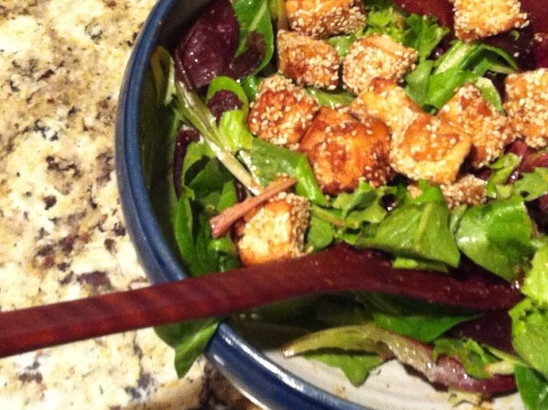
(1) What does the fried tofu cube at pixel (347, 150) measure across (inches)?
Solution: About 1.2 in
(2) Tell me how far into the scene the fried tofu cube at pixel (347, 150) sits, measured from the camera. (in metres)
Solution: About 0.576 m
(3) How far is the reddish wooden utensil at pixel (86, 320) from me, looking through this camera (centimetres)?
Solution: About 48.4 cm
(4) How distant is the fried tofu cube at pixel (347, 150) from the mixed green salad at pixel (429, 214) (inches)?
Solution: About 1.7 in
